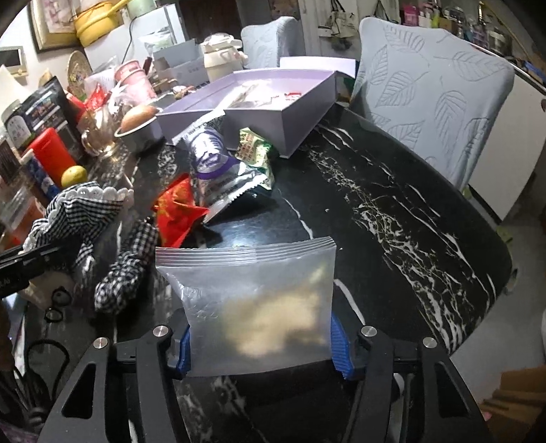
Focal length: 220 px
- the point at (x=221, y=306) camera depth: 89 mm
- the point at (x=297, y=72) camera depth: 335 mm
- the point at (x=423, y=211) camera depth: 164 mm
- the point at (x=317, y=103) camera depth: 261 mm
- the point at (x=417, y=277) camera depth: 128 mm
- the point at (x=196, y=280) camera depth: 91 mm
